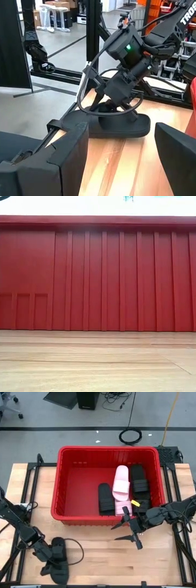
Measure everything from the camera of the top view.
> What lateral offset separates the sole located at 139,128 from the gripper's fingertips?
right by 75 millimetres
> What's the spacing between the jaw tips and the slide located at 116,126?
~339 millimetres
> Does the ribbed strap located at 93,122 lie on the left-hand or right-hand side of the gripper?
left
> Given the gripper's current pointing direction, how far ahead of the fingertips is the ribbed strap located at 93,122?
~298 millimetres
